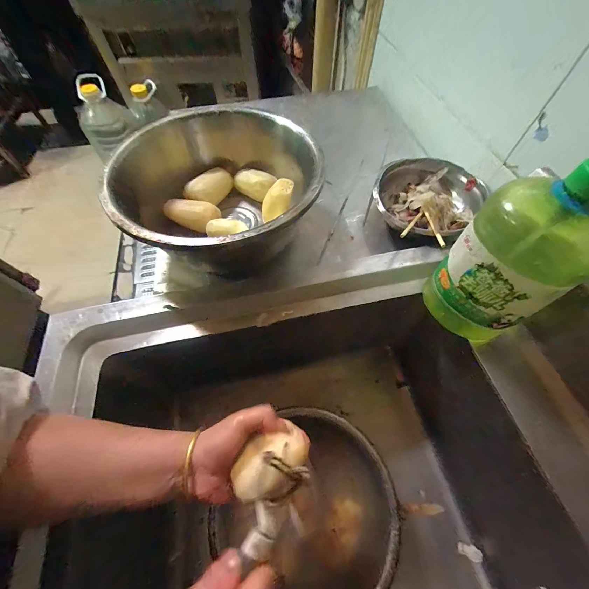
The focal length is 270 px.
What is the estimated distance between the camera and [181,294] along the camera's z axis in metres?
0.400

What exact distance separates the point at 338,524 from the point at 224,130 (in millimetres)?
735

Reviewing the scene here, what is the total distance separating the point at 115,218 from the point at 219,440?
0.980 ft

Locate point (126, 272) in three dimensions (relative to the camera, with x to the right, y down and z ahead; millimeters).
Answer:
(-881, -113, 1412)

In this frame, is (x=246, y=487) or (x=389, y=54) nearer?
(x=246, y=487)

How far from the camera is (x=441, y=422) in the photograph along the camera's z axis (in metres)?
0.543

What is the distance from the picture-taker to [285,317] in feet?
1.316

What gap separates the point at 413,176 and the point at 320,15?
29.83 inches

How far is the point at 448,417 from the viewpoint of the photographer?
1.762 ft

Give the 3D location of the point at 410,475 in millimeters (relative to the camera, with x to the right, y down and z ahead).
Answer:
(232, 360, 537)

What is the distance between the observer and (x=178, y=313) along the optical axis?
392 millimetres

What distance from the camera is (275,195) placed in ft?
1.511

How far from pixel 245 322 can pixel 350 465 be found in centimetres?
30.8

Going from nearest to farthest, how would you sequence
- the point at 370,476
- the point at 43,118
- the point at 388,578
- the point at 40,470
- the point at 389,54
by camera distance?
the point at 40,470
the point at 388,578
the point at 370,476
the point at 389,54
the point at 43,118

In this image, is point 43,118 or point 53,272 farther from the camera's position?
point 43,118

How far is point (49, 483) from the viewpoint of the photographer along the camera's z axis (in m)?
0.245

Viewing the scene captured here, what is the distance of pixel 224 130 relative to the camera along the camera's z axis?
544 millimetres

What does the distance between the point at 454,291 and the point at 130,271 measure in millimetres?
1522

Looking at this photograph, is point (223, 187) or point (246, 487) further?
point (223, 187)

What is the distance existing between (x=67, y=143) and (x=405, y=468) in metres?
2.680

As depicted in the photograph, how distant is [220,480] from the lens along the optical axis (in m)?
0.272

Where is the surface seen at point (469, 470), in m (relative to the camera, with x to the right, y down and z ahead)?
(0.329, 0.331, 0.506)

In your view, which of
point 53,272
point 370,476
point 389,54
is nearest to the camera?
point 370,476
